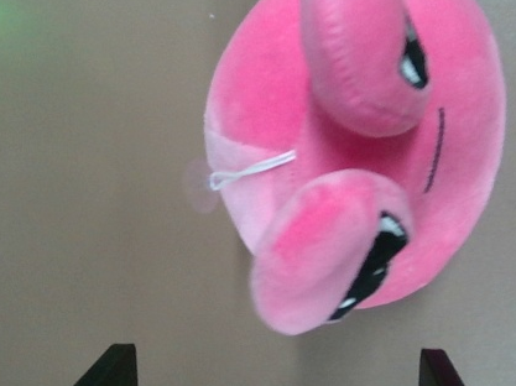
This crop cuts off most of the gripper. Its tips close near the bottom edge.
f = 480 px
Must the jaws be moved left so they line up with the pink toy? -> no
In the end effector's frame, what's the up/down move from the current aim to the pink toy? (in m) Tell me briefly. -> 0.086m up.
